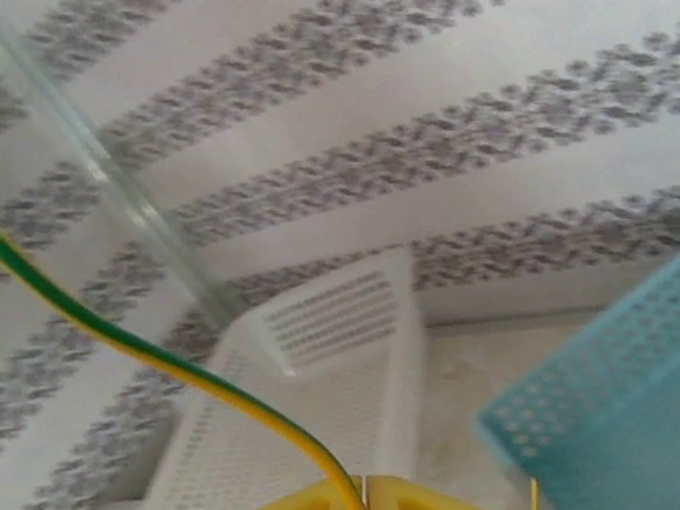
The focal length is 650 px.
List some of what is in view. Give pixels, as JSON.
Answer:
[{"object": "yellow-green wire", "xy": [158, 353]}]

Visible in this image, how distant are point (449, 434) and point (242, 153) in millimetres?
387

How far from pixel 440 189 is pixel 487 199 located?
0.158ft

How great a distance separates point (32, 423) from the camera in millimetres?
768

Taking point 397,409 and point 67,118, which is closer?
point 397,409

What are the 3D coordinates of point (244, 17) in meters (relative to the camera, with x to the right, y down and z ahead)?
(-0.092, -0.228, 0.629)

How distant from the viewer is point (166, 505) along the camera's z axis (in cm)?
60.4

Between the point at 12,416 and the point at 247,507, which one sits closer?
the point at 247,507

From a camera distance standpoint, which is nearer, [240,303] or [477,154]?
[477,154]

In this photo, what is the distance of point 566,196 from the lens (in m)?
0.593

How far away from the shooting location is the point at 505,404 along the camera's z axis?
490 millimetres

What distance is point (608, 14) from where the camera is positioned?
1.561ft

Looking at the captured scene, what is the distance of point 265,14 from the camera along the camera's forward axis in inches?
24.29

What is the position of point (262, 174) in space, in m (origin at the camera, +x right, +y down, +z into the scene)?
(-0.090, -0.094, 0.765)

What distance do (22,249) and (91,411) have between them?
0.218 meters

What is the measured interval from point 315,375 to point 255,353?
0.078 meters

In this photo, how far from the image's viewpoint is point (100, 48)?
29.45 inches

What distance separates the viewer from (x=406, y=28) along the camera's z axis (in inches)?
22.06
